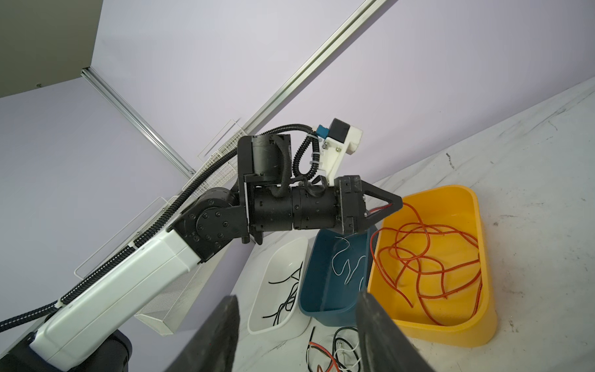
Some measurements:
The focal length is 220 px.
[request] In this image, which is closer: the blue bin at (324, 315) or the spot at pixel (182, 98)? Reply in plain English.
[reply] That's the blue bin at (324, 315).
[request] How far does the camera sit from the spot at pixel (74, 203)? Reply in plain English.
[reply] It's 26.5 in away.
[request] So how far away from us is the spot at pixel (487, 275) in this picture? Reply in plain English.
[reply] I'd say 10.7 in.
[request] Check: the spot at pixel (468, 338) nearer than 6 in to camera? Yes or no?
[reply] No.
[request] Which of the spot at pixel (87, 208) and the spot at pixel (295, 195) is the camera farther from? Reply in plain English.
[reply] It's the spot at pixel (87, 208).
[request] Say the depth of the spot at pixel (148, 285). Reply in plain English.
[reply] 9.9 in from the camera.
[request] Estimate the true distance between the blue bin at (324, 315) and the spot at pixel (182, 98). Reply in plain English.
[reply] Roughly 30.8 in in a straight line.
